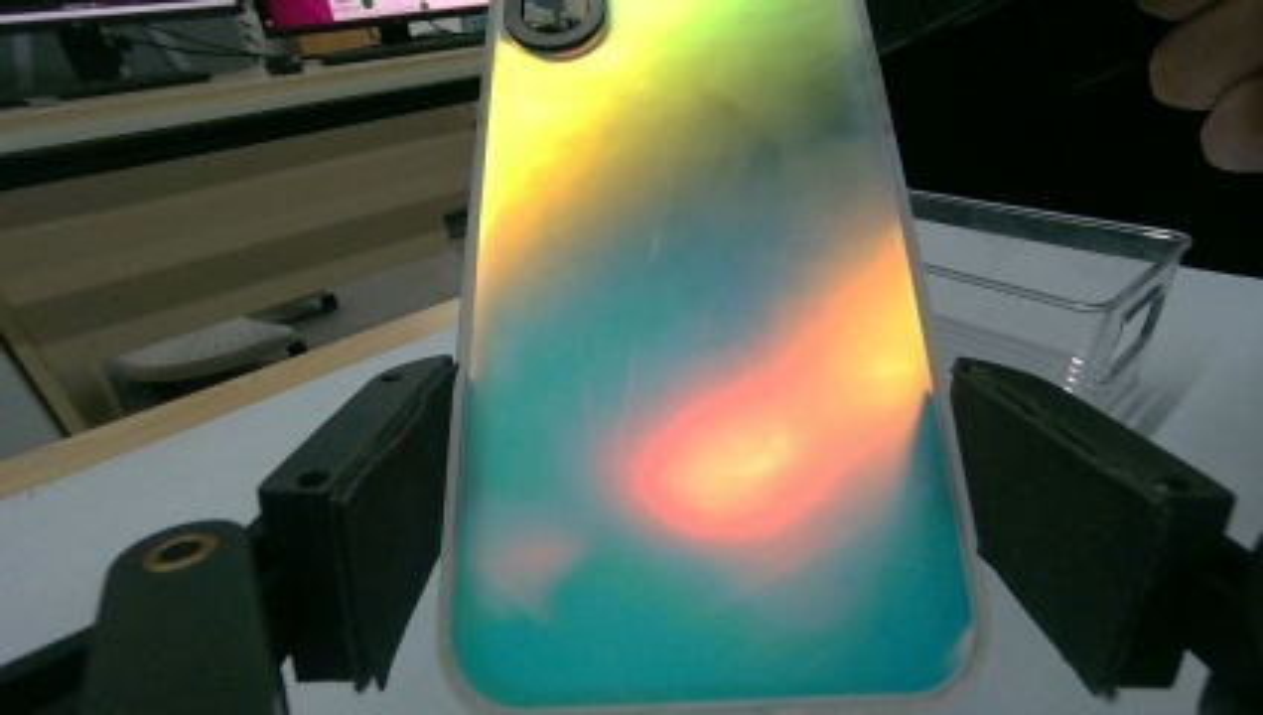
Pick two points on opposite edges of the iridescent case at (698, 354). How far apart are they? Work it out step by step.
Actual size ≈ 6.8 cm
Opposite edges: (460, 354), (924, 354)
Apparent size = 924 − 460 = 464 px
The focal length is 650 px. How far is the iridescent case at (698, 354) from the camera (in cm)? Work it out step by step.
Depth = focal length × actual size ÷ apparent size = 650 × 6.8 ÷ 464 = 9.5 cm
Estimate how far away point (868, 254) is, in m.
0.10
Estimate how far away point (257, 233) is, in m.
1.26
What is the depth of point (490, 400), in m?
0.09
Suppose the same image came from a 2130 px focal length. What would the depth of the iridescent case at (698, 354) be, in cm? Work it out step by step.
Depth = focal length × actual size ÷ apparent size = 2130 × 6.8 ÷ 464 = 31.2 cm
